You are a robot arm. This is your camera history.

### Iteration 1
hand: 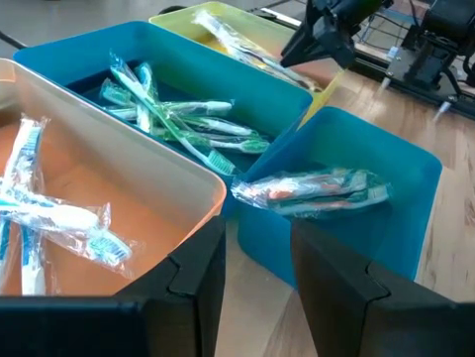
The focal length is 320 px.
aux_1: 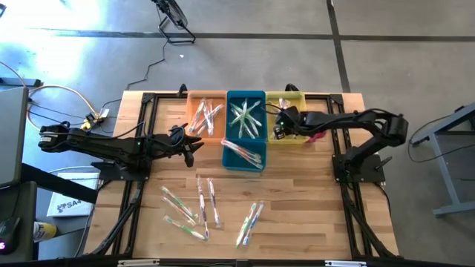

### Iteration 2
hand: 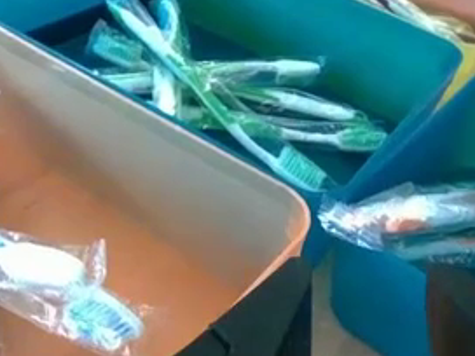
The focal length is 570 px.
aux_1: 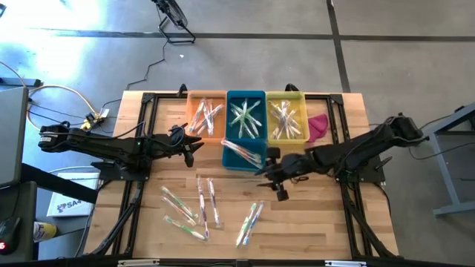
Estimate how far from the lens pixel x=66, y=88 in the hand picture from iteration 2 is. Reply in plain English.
Pixel x=66, y=88 in the hand picture from iteration 2 sits 28.2 cm from the camera.
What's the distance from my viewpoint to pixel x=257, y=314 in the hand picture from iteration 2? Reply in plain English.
Pixel x=257, y=314 in the hand picture from iteration 2 is at a depth of 8.0 cm.
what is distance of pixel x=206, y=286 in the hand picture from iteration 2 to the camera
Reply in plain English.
From the lens, pixel x=206, y=286 in the hand picture from iteration 2 is about 27.0 cm away.
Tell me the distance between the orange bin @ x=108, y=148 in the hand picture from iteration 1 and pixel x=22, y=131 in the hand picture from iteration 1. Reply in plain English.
The 3D distance between the orange bin @ x=108, y=148 in the hand picture from iteration 1 and pixel x=22, y=131 in the hand picture from iteration 1 comes to 7.0 cm.
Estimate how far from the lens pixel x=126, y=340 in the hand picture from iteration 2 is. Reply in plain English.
Looking through the camera, pixel x=126, y=340 in the hand picture from iteration 2 is about 21.8 cm away.
